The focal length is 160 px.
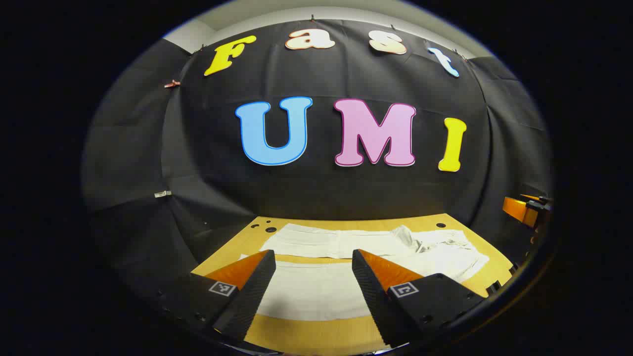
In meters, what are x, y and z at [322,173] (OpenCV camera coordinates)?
(0.026, -0.032, 0.642)

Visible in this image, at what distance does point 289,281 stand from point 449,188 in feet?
2.80

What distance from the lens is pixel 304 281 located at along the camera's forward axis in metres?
0.36

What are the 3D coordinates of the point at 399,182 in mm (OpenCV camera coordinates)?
(360, 8, 621)

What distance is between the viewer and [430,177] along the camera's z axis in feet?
1.95

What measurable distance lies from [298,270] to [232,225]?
1.833 feet

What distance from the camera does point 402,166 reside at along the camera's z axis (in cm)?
59.2

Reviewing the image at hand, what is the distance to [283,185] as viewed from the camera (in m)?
0.68

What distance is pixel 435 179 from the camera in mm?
597

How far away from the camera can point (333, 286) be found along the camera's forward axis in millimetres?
335

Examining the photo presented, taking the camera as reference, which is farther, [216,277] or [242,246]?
[242,246]

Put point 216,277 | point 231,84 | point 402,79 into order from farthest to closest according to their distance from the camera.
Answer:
point 231,84, point 402,79, point 216,277

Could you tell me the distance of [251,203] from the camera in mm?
744

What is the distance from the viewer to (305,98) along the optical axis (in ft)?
1.75

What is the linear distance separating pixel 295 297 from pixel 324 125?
0.64m

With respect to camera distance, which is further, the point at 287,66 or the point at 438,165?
the point at 438,165

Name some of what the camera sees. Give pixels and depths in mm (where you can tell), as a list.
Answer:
- white trousers [330, 282]: 351 mm
- wrinkled waist [435, 244]: 431 mm
- tabletop [316, 333]

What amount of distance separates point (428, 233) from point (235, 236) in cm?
86.0
